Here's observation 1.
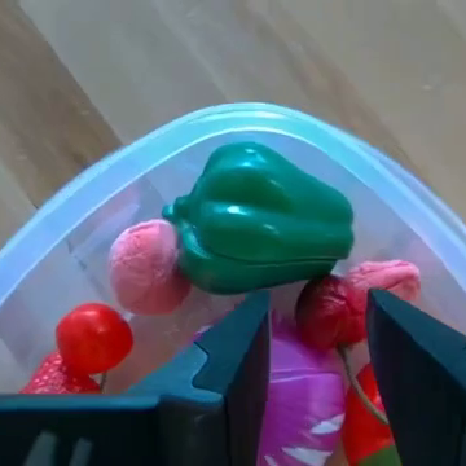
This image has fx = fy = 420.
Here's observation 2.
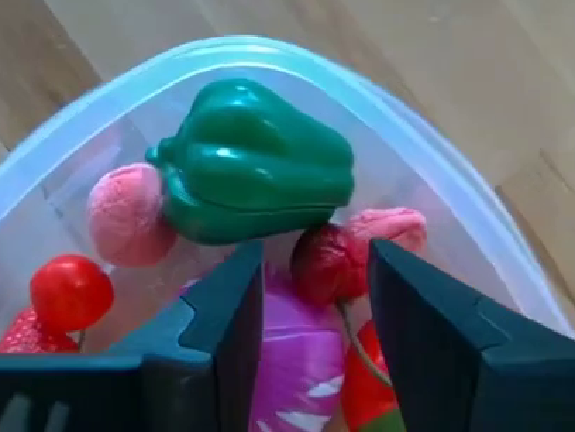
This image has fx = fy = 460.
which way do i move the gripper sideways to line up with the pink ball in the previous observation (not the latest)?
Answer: left
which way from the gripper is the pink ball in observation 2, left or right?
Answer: left
